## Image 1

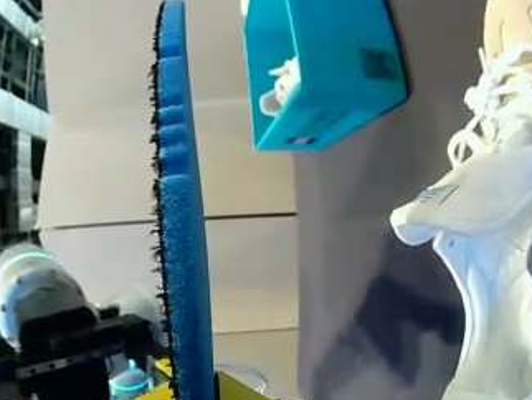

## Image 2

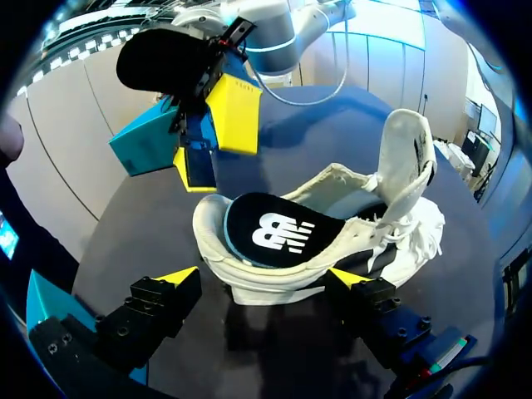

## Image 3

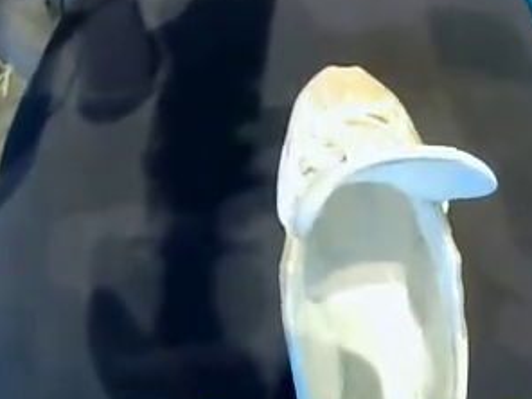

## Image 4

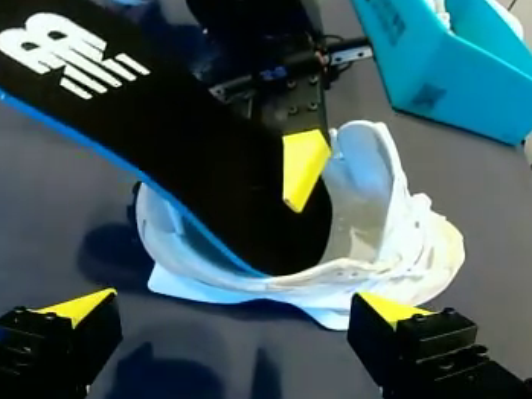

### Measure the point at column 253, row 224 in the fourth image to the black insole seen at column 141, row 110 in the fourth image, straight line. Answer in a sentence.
The distance separating the point at column 253, row 224 in the fourth image and the black insole seen at column 141, row 110 in the fourth image is roughly 7 cm.

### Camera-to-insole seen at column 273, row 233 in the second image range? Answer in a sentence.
The image puts the insole seen at column 273, row 233 in the second image at a depth of 13 cm.

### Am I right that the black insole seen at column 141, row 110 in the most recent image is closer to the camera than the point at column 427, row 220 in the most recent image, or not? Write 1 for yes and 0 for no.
1

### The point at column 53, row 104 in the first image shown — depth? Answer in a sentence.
The distance between the lens and the point at column 53, row 104 in the first image shown is 167 cm.

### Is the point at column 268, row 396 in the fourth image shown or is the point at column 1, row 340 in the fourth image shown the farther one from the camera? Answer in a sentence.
As for the point at column 268, row 396 in the fourth image shown and the point at column 1, row 340 in the fourth image shown, the farther away is the point at column 268, row 396 in the fourth image shown.

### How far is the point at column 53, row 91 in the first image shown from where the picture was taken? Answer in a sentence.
From the lens, the point at column 53, row 91 in the first image shown is about 165 cm away.

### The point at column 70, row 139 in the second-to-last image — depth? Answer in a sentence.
The distance between the lens and the point at column 70, row 139 in the second-to-last image is 36 cm.

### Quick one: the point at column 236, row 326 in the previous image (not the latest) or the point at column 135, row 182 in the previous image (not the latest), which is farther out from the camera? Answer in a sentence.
Comparing the point at column 236, row 326 in the previous image (not the latest) and the point at column 135, row 182 in the previous image (not the latest), the more distant object is the point at column 135, row 182 in the previous image (not the latest).

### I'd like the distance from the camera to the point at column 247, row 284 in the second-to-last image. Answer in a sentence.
The point at column 247, row 284 in the second-to-last image has a depth from the camera of 27 cm.

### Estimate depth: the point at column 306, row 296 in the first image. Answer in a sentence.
The range from the camera to the point at column 306, row 296 in the first image is 88 cm.

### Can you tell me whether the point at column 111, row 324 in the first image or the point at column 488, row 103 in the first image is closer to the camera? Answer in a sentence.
Of the point at column 111, row 324 in the first image and the point at column 488, row 103 in the first image, the one in front from the camera's view is the point at column 488, row 103 in the first image.

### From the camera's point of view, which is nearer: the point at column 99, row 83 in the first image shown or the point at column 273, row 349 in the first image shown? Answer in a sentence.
Of the point at column 99, row 83 in the first image shown and the point at column 273, row 349 in the first image shown, the one in front from the camera's view is the point at column 99, row 83 in the first image shown.

